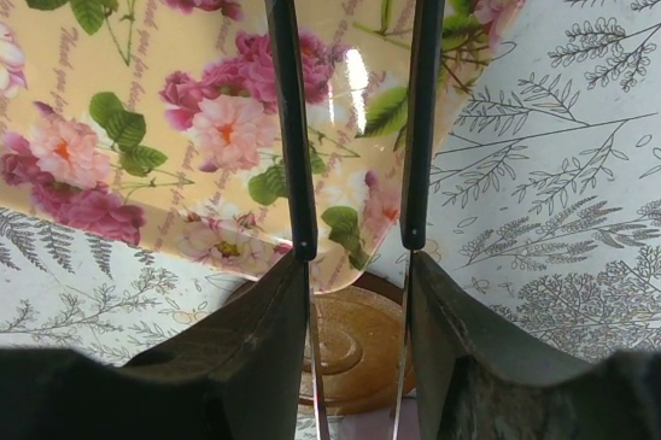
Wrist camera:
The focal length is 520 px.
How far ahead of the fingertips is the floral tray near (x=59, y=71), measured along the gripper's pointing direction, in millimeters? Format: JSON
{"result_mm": 65}

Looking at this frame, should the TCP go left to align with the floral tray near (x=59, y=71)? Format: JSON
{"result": true}

